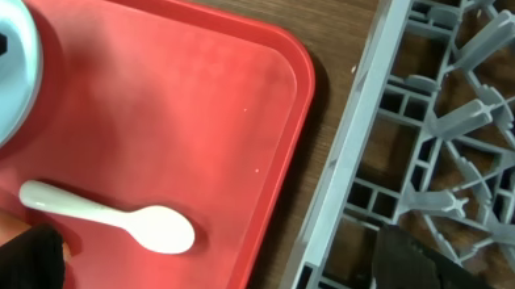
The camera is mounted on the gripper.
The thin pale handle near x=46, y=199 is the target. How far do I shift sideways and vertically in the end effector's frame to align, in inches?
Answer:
left: 5.6 in and down: 6.2 in
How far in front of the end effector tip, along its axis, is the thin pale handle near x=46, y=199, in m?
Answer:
roughly 0.209 m
